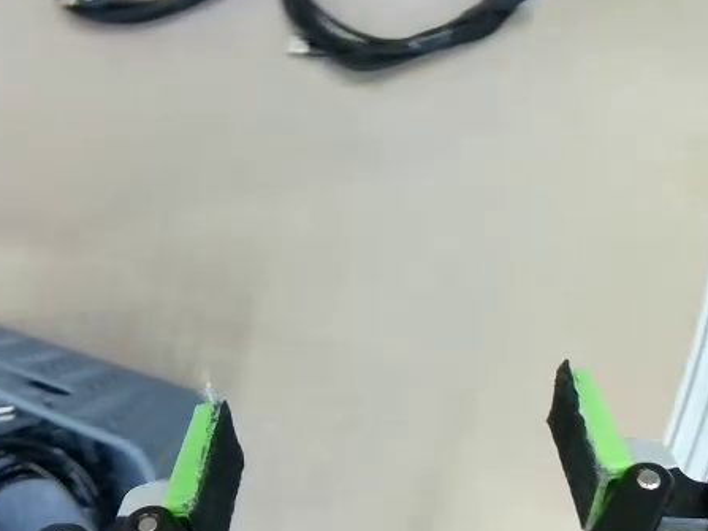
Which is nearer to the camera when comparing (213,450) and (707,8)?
(213,450)

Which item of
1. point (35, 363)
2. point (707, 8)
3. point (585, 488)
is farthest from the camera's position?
point (707, 8)

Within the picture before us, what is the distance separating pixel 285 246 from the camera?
0.35 meters

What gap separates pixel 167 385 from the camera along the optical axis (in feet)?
1.13

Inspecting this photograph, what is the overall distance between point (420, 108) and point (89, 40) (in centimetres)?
23.1

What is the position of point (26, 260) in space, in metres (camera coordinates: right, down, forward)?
(-0.227, -0.004, 0.355)

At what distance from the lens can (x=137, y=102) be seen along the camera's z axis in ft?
1.15

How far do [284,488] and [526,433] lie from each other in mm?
161

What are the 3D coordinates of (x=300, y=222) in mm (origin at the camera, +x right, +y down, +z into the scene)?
(-33, -26, 349)

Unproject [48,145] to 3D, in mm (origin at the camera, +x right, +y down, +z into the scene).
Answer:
(-209, -84, 352)

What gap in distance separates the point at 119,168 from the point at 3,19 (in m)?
0.17

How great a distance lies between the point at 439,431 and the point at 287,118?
0.22 meters

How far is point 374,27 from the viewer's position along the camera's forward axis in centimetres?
34.4

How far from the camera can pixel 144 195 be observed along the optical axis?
1.152 feet

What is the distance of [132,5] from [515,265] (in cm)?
29.9

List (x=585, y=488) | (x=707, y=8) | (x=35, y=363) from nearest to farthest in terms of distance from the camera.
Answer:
(x=585, y=488) < (x=35, y=363) < (x=707, y=8)

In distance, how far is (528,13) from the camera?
341 millimetres

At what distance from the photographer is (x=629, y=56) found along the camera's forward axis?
34.0 centimetres

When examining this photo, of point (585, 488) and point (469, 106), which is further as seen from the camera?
point (469, 106)

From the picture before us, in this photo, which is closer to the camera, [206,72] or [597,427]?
[597,427]

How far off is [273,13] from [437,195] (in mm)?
158

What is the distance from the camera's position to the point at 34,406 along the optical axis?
0.747 ft

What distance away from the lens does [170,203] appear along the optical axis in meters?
0.35
